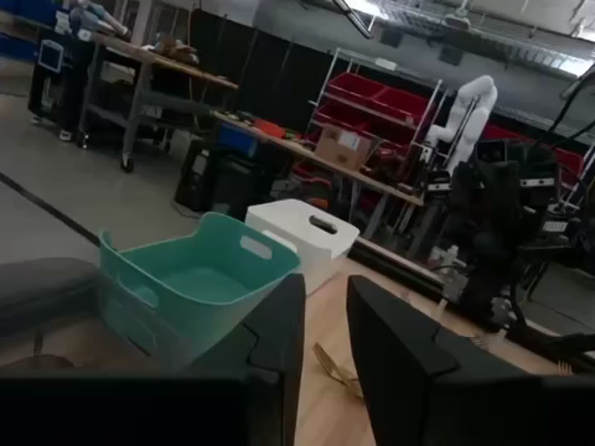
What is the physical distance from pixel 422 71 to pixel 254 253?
4.154 metres

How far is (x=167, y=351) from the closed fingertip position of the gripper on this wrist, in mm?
272

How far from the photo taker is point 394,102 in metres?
3.309

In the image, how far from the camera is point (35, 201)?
2.355 meters

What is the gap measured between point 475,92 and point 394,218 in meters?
1.518

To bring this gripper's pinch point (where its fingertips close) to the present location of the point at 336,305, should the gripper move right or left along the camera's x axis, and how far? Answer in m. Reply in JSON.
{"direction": "right", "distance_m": 0.047}

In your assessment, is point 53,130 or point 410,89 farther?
point 53,130

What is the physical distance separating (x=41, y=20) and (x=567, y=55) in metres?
5.388

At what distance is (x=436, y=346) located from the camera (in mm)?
66

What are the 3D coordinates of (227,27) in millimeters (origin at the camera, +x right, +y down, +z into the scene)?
(-677, -1883, 3868)

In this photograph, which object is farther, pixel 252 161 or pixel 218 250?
pixel 252 161

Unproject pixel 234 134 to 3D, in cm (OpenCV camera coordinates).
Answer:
(-51.0, -72.0, 327.1)

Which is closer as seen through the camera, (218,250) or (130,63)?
(218,250)

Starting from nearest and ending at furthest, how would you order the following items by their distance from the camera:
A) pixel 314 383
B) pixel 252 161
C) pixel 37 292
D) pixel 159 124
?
pixel 37 292 < pixel 314 383 < pixel 252 161 < pixel 159 124

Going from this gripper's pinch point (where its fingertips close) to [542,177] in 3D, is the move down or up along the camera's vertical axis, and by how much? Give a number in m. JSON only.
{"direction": "up", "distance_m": 0.082}

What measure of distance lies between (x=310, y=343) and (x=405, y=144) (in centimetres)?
292.7

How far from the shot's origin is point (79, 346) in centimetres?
32.0

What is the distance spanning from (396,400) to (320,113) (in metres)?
3.570

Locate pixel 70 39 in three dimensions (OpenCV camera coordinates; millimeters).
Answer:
(-2048, -1657, 3577)

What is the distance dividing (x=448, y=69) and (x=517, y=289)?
3.915 m

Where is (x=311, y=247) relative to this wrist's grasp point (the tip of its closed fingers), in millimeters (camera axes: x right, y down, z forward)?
(10, 12, 427)

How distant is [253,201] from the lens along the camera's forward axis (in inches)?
121.06

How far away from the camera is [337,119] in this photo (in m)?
3.470

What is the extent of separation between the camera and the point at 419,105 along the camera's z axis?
3.232m

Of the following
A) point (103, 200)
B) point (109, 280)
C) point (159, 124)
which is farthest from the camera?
point (159, 124)

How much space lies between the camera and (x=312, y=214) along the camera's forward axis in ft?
2.413

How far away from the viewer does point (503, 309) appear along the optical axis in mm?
702
